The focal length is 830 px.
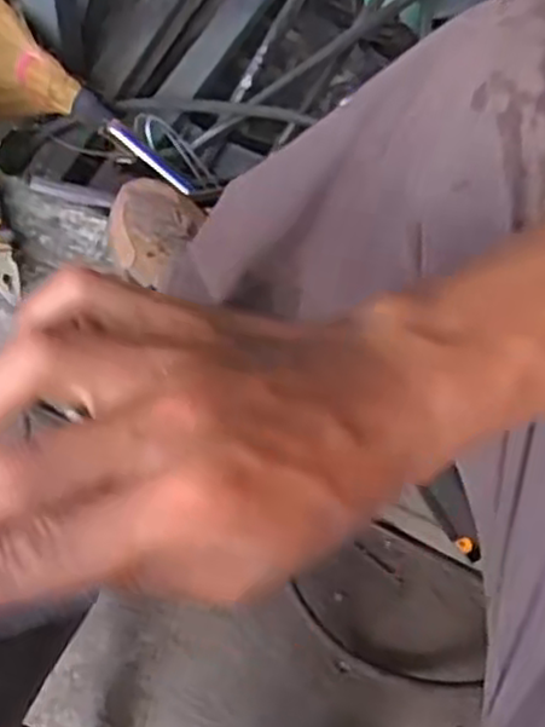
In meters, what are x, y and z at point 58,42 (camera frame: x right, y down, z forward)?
(-0.265, -0.390, 1.005)

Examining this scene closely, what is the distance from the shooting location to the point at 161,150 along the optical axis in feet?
3.430

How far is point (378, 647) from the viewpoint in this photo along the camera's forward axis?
2.638ft

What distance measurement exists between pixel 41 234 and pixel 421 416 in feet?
2.149

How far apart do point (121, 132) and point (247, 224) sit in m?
0.510

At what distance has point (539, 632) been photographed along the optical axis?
0.356 m

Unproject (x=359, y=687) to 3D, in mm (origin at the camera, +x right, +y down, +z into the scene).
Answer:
(81, 318, 814)

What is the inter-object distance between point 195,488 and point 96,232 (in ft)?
2.155

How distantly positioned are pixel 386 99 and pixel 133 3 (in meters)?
0.841

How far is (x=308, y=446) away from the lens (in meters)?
0.235

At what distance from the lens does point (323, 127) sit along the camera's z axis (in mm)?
484

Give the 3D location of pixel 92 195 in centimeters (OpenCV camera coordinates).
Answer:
(-18.8, -17.2, 84.2)

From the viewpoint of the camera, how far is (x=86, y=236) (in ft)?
2.726

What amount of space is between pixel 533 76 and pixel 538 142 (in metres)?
0.026

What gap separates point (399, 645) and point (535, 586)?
0.483 metres

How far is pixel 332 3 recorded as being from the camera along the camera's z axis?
136.0cm

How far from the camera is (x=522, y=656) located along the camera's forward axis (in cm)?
35.7

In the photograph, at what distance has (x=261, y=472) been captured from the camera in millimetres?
225
